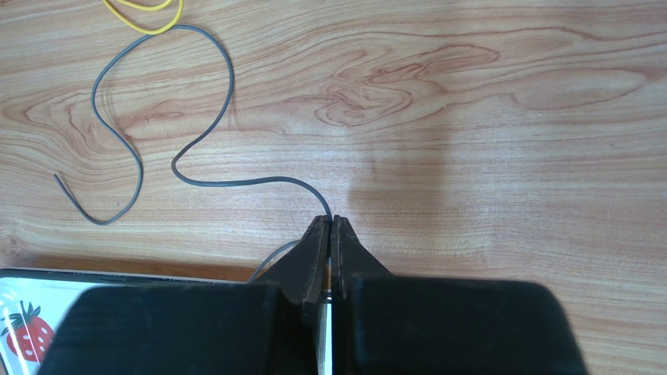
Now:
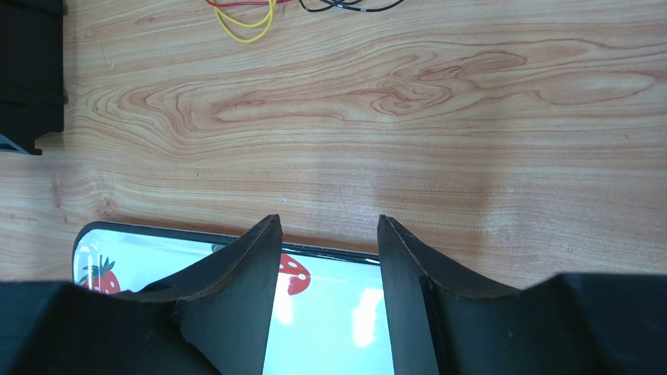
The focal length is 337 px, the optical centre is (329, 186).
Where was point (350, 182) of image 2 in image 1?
[303, 206]
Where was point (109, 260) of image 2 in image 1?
[33, 306]
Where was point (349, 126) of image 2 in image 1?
[292, 141]
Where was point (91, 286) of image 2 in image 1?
[17, 336]
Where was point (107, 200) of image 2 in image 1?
[11, 237]
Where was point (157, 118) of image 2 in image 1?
[49, 137]
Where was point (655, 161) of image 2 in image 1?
[641, 172]
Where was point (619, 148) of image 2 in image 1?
[603, 159]
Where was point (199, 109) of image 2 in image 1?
[101, 124]
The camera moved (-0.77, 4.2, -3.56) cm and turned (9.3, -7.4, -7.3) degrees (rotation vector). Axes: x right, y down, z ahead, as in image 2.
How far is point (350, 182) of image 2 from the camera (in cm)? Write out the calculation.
In image 1: (303, 206)
Lens distortion: small
With the camera's turn undone = (303, 206) rotated by (-9.3, 7.4, 7.3) degrees = (341, 261)
Parallax in y = 261 − 182 = 79 px
Pixels from centre = 261 − 186 = 75 px
Depth = (focal length × move down − pixels from centre × move ahead) / parallax = (337 × 4.2 − 75 × (-3.56)) / 79 = (1415.4 − (-267)) / 79 = 1682.4 / 79 = 21.3 cm
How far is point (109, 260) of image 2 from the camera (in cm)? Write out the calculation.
In image 1: (33, 306)
Lens distortion: small
With the camera's turn undone = (33, 306) rotated by (-9.3, 7.4, 7.3) degrees = (73, 320)
Parallax in y = 320 − 260 = 60 px
Pixels from centre = 320 − 186 = 134 px
Depth = (focal length × move down − pixels from centre × move ahead) / parallax = (337 × 4.2 − 134 × (-3.56)) / 60 = (1415.4 − (-477.04)) / 60 = 1892.44 / 60 = 31.5 cm
